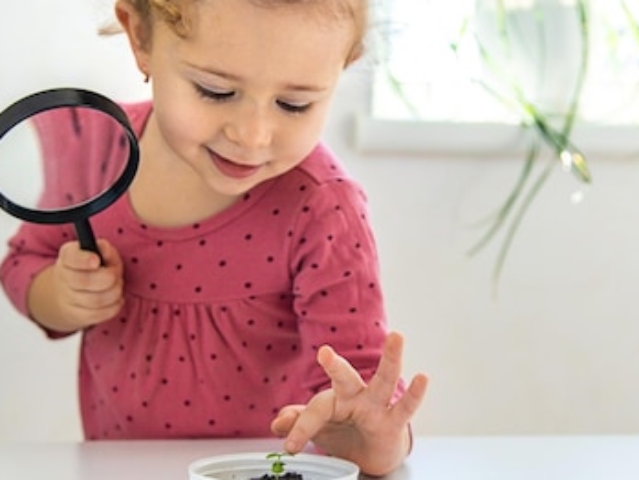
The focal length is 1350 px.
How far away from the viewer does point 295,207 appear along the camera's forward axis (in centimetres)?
130

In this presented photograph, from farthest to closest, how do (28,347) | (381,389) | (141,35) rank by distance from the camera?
(28,347) → (141,35) → (381,389)

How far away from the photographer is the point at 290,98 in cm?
110

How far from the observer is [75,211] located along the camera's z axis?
3.59 ft

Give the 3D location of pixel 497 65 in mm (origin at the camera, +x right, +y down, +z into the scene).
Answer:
(239, -235, 1824)

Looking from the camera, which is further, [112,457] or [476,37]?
[476,37]

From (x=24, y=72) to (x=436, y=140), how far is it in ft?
1.75

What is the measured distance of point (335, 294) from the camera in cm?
123

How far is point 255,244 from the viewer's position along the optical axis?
4.31 ft

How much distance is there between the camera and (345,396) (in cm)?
100

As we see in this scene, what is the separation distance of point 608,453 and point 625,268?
30.9 inches

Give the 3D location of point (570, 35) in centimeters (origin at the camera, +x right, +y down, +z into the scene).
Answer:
(34, -27, 181)

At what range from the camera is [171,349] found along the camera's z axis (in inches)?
52.5

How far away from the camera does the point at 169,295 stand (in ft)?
4.37

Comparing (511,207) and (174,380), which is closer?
(174,380)

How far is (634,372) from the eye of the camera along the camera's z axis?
1.89 meters

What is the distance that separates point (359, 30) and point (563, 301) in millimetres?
817

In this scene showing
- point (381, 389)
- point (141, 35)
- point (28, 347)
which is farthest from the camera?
point (28, 347)

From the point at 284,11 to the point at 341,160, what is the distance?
71cm

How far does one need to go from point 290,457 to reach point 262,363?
0.34 m

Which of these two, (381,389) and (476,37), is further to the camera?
(476,37)

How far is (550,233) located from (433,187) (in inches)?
7.1

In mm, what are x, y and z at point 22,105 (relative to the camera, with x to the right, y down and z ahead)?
(-221, -100, 1019)
